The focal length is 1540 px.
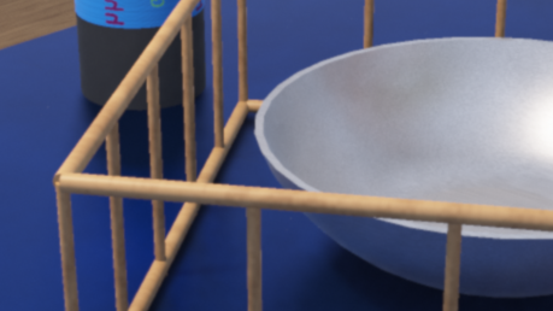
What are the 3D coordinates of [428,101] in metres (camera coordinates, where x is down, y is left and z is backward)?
(-0.022, -0.063, -0.644)

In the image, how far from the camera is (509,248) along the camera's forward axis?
19.42 inches

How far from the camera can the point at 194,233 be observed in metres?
0.598

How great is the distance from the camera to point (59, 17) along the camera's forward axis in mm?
2777

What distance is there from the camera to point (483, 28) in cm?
79.9

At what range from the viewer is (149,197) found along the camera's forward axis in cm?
43.5

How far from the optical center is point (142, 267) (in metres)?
0.573

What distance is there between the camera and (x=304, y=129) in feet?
1.992

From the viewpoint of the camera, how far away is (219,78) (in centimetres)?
64.0

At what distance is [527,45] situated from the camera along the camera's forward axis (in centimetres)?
64.6
